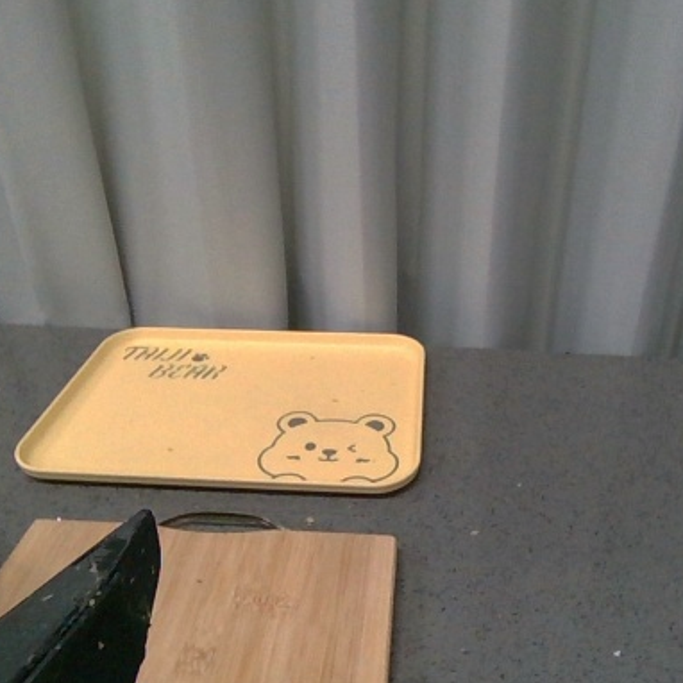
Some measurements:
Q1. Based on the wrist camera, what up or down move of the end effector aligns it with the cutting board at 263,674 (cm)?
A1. That's 24.8 centimeters down, gripper frame.

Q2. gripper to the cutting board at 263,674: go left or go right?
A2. Pretty sure it's left.

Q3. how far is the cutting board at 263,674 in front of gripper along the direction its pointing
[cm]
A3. Roughly 16.1 centimeters.

